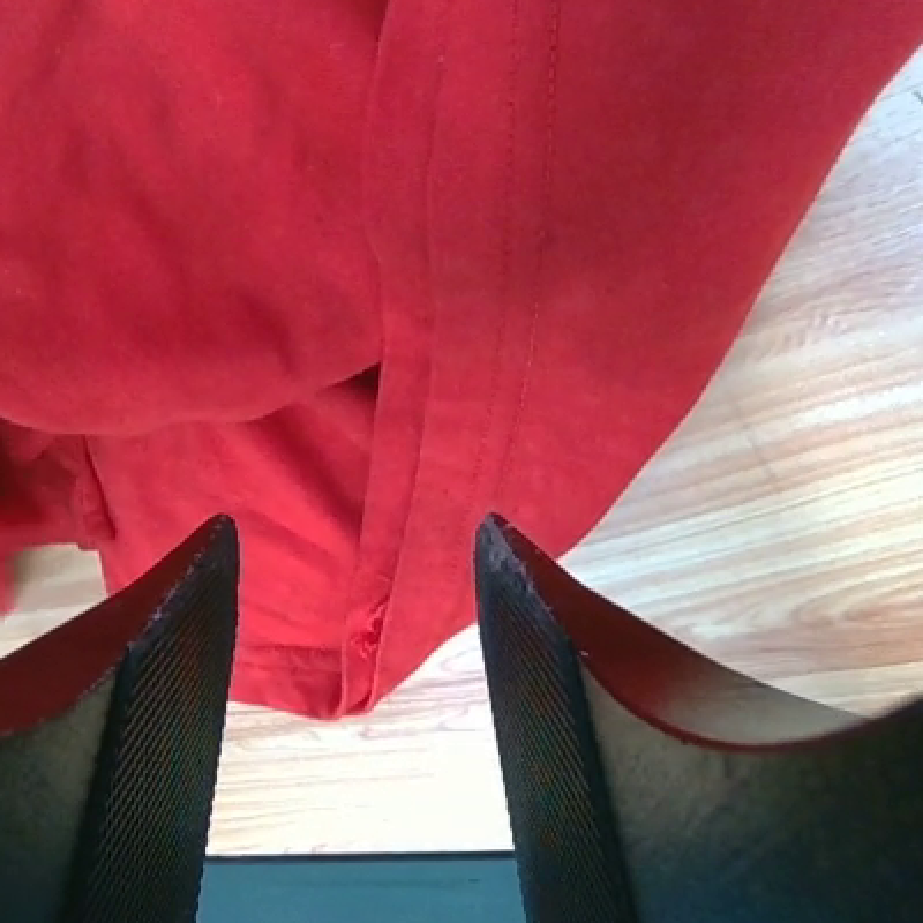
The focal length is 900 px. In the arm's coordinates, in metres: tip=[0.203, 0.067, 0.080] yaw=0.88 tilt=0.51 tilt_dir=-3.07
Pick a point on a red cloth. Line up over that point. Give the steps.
Red cloth: pixel (344, 208)
Spot straight below the gripper: (437, 418)
Error right in the image: about -0.017 m
Error up in the image: about 0.044 m
Image right, in the arm's axes = (cos(yaw), sin(yaw)) = (cos(0.88), sin(0.88)) = (0.637, 0.771)
Image up, in the arm's axes = (-sin(yaw), cos(yaw)) = (-0.771, 0.637)
Move = error right * image right + error up * image up = -0.017 * (0.637, 0.771) + 0.044 * (-0.771, 0.637) = (-0.045, 0.015) m
New position = tip + move = (0.203, 0.067) + (-0.045, 0.015) = (0.158, 0.082) m
Distance to move = sqrt((-0.045)^2 + 0.015^2) = 0.047 m
Already lined up (within 0.02 m)? 0.047 >= 0.02, so no
